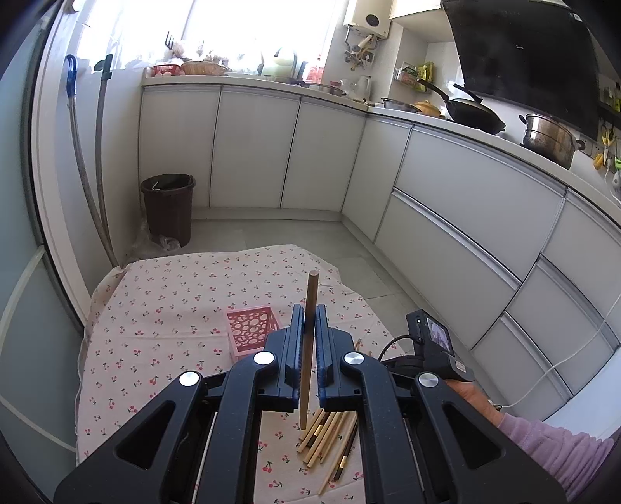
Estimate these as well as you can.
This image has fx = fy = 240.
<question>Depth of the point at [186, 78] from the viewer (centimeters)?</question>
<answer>75.5 centimeters.</answer>
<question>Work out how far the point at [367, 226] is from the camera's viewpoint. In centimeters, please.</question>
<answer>126.6 centimeters.</answer>
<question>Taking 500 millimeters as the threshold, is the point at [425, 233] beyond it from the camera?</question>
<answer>Yes.</answer>
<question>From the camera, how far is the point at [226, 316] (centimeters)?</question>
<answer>31.5 centimeters.</answer>
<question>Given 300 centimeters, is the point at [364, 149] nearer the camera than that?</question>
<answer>Yes.</answer>
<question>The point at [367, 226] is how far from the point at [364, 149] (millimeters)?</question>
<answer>443 millimeters.</answer>
